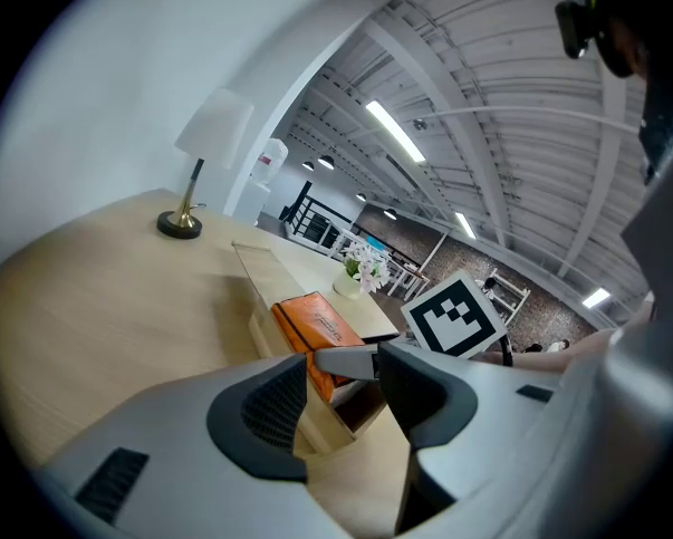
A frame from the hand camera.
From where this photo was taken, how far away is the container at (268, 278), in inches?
It's 12.5 in away.

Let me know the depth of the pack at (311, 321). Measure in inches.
It's about 8.3 in away.

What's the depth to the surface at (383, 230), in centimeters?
About 526.5 cm from the camera.

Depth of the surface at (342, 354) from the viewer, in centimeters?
The camera is 15.8 cm from the surface at (342, 354).

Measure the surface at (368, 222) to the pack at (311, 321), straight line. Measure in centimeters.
I get 565.1 cm.

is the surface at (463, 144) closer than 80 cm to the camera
No

